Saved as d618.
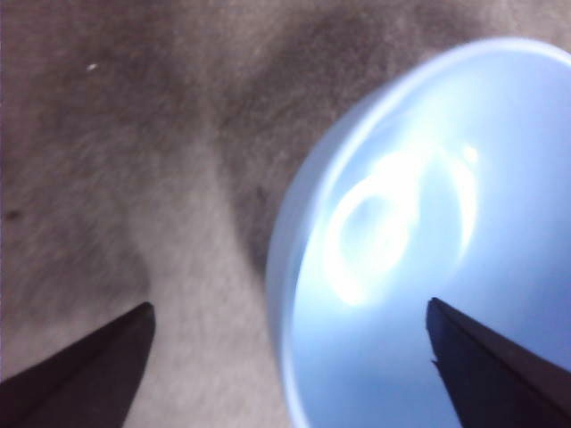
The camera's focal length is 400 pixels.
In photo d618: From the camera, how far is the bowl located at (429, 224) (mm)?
163
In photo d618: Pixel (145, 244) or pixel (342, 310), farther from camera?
pixel (342, 310)
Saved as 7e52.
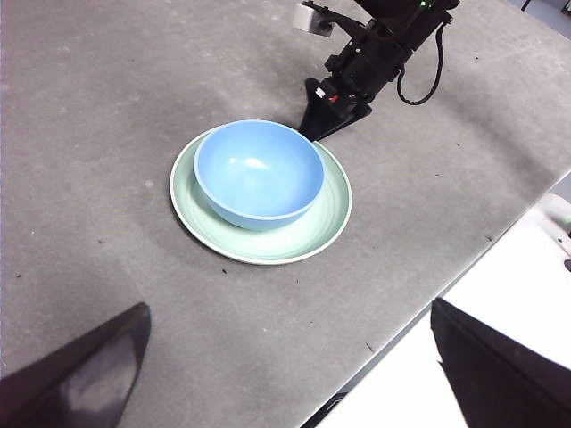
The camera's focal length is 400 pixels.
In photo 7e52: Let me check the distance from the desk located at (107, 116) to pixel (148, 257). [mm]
209
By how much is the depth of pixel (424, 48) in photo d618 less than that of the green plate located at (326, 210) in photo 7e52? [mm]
297
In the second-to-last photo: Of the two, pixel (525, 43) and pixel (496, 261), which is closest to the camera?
pixel (525, 43)
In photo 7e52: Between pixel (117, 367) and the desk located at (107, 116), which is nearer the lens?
pixel (117, 367)
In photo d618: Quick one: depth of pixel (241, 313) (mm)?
153
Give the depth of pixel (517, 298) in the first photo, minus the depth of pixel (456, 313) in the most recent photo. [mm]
55
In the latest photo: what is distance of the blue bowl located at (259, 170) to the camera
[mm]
477
